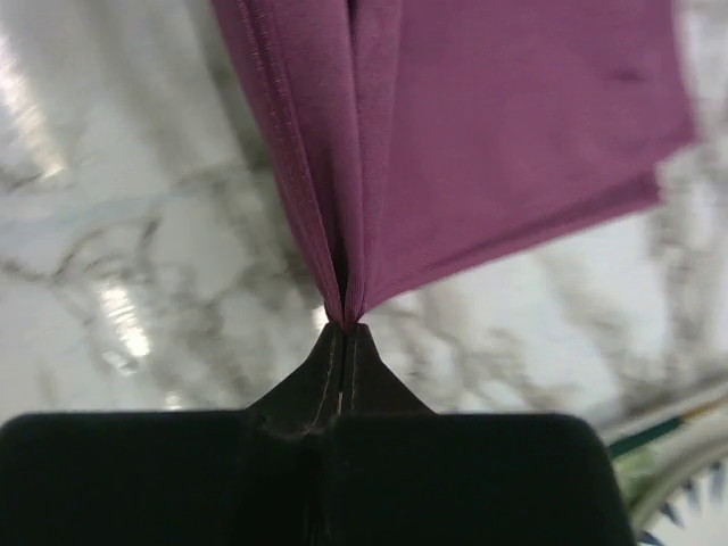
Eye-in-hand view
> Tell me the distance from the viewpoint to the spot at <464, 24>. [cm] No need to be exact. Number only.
18
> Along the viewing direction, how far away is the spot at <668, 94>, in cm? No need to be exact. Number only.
22
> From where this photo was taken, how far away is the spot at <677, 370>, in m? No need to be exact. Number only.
0.27
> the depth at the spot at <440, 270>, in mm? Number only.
209
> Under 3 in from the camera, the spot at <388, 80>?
No.
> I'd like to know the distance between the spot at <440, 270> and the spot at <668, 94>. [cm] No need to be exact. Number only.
14
